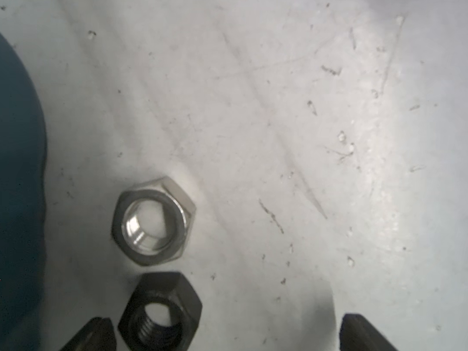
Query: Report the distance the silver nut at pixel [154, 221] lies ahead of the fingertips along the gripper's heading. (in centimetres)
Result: 1.5 centimetres
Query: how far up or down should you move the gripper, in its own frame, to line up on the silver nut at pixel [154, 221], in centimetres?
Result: up 2.8 centimetres
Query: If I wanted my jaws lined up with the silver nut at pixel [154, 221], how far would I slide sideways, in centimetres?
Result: left 2.0 centimetres
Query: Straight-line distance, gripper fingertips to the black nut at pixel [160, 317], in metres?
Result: 0.020 metres
